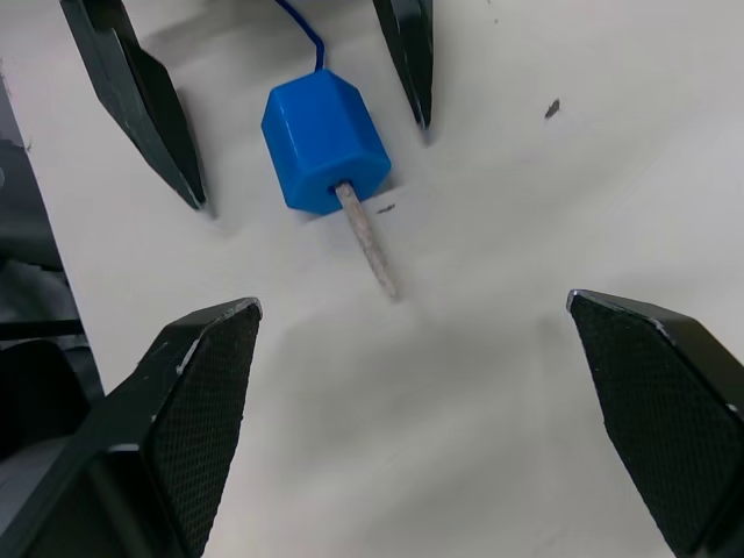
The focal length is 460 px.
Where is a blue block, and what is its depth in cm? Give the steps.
Location: (323, 144)
Endpoints: (297, 79), (338, 182)
Apparent size = √((338 - 297)² + (182 - 79)²) = 111 px
Actual size ≈ 3.1 cm
Distance = focal length · actual size / apparent size = 460 · 3.1 / 111 = 12.8 cm
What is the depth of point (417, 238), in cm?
13.7
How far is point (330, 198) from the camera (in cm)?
13.1
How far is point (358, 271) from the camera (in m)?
0.14
